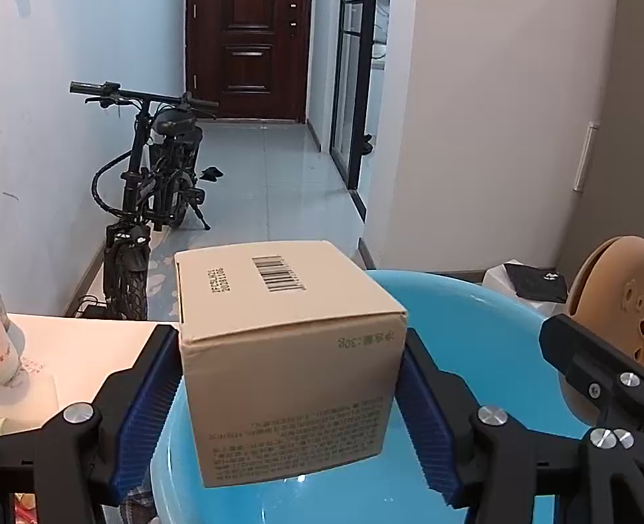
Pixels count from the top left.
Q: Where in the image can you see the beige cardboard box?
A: (x=290, y=356)
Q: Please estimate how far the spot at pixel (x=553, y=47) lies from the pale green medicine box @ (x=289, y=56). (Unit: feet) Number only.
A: Not in the image.
